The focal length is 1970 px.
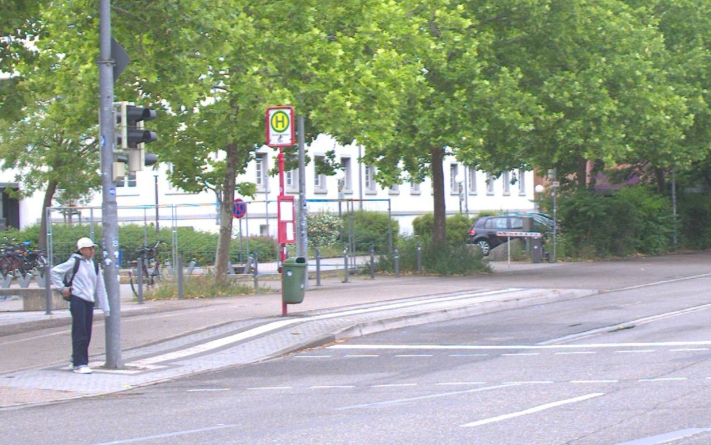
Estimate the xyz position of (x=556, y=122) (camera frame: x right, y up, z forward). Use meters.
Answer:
(5.54, 2.75, 54.31)

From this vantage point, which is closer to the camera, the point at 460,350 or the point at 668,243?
the point at 460,350

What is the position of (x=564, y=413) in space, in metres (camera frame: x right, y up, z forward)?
(1.77, -1.59, 16.57)

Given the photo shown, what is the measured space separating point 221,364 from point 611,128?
85.5ft

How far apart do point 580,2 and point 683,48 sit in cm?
1272

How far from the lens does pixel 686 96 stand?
171 feet

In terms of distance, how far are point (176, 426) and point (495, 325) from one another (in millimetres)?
15066

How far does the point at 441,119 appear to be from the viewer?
46498 millimetres

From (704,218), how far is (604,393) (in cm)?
5900

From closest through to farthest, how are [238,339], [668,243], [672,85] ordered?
[238,339] → [672,85] → [668,243]

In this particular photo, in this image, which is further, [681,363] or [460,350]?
[460,350]

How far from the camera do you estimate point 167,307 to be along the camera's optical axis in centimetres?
3443

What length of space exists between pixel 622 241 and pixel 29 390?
4400cm

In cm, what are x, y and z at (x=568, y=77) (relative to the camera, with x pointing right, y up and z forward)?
(543, 365, 5002)

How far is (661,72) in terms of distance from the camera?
49936 millimetres

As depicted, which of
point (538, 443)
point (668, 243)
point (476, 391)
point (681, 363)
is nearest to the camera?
point (538, 443)

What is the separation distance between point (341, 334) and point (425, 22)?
20261 mm

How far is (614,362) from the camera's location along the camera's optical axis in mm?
23360

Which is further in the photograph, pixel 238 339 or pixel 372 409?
pixel 238 339

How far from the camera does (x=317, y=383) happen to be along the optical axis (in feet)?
72.3

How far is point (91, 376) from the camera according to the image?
23630 mm

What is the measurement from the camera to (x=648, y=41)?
52178mm

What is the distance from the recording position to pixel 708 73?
61.7 metres
